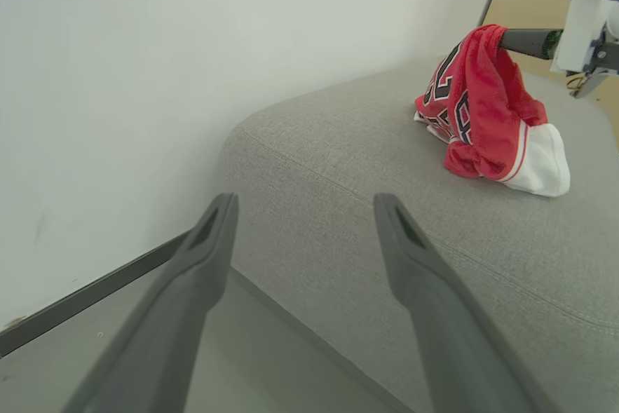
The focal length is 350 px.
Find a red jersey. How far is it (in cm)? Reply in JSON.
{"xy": [481, 109], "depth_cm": 34.9}
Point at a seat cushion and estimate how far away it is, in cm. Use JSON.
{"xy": [351, 147], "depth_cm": 43.0}
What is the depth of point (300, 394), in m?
0.49
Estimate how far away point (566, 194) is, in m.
0.39
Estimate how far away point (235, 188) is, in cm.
46.8
